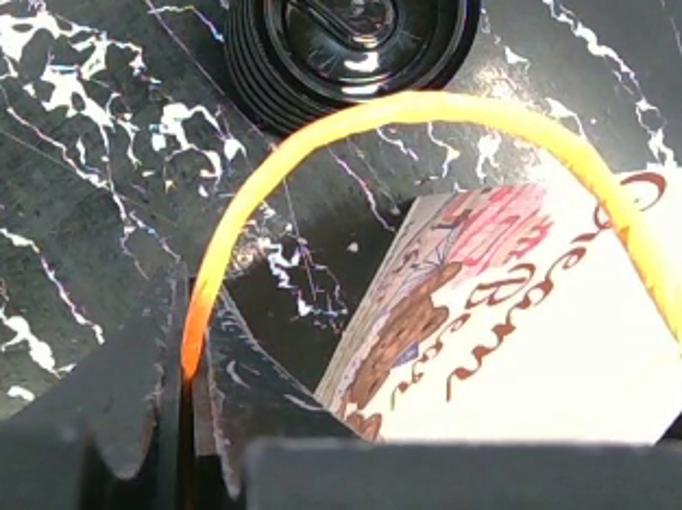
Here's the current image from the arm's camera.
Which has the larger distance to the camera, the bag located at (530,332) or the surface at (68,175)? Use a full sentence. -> Of the bag located at (530,332) and the surface at (68,175), the one sitting further away is the surface at (68,175).
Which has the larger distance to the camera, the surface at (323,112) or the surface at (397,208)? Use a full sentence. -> Of the surface at (323,112) and the surface at (397,208), the one sitting further away is the surface at (397,208).
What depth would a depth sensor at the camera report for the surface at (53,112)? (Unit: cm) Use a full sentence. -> The surface at (53,112) is at a depth of 37.3 cm.
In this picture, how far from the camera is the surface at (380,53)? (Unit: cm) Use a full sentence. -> The range from the camera to the surface at (380,53) is 34.2 cm.
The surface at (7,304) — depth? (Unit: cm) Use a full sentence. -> From the lens, the surface at (7,304) is about 36.8 cm away.
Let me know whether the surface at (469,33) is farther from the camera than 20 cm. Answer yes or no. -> yes
